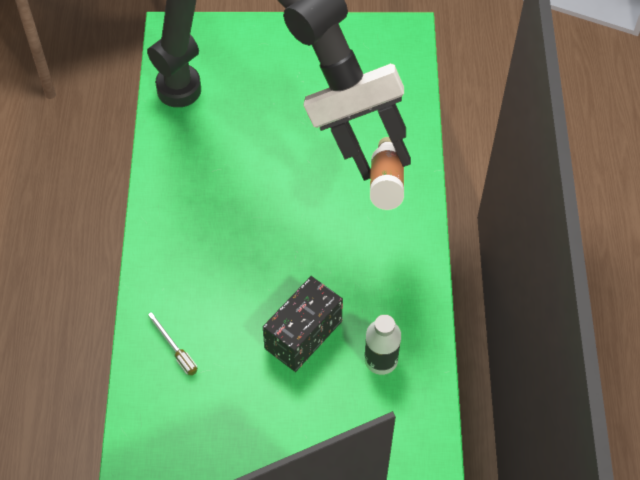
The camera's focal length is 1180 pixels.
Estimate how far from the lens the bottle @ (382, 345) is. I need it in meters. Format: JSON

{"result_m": 1.79}

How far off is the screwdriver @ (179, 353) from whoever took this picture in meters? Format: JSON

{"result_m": 1.87}

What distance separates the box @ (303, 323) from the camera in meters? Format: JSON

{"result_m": 1.83}

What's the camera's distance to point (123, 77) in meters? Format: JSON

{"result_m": 3.13}

